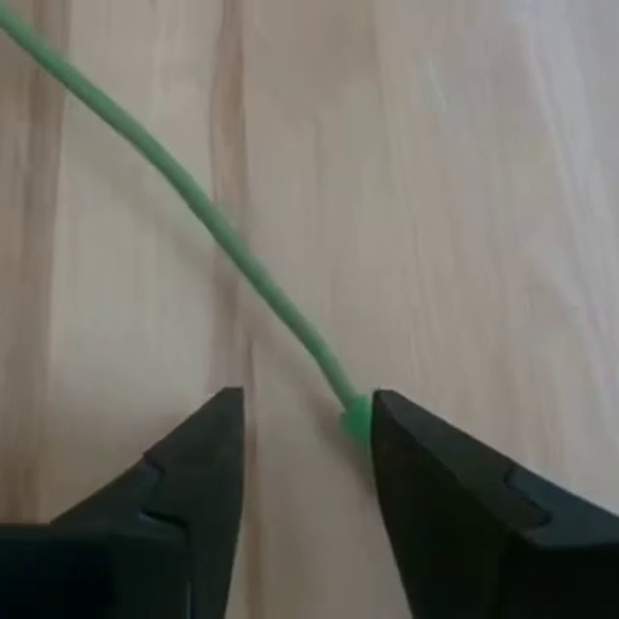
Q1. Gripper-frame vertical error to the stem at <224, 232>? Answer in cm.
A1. Up by 2.5 centimetres.

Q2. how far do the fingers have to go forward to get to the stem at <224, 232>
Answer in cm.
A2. About 4.4 centimetres.

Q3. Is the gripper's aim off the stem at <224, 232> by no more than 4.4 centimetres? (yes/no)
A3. Yes.

